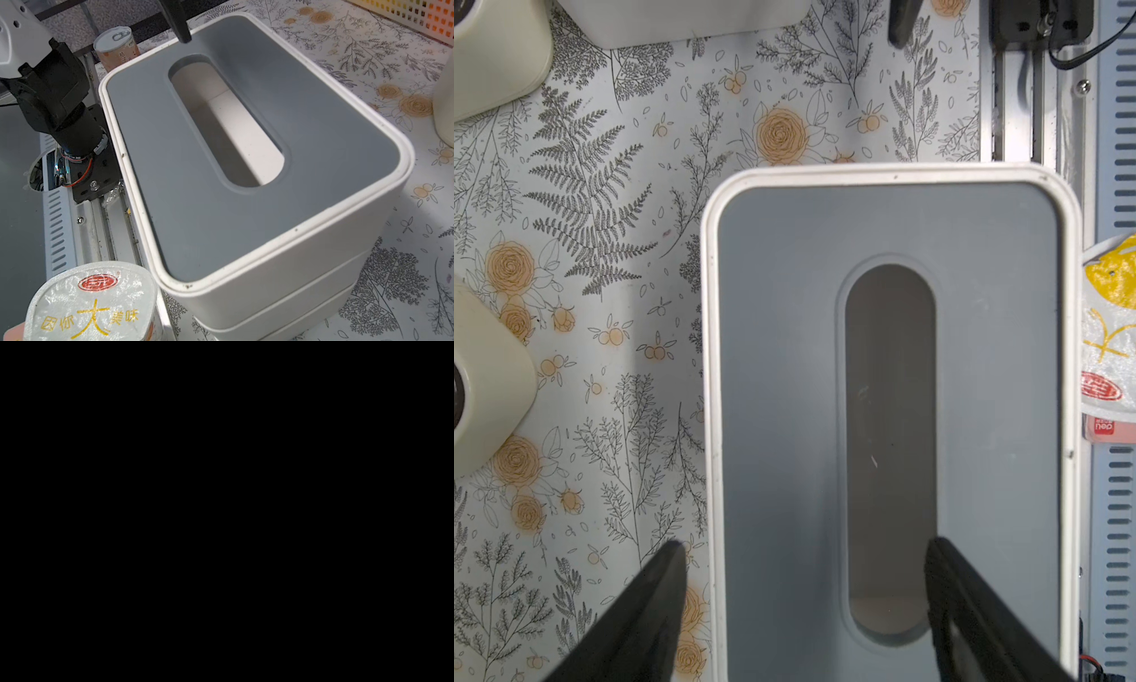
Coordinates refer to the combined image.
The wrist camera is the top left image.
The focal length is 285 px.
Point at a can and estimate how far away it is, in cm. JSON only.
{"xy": [116, 48], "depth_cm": 51.1}
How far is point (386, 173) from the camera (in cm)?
11.6
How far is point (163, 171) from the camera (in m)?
0.14
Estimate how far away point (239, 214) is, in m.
0.12
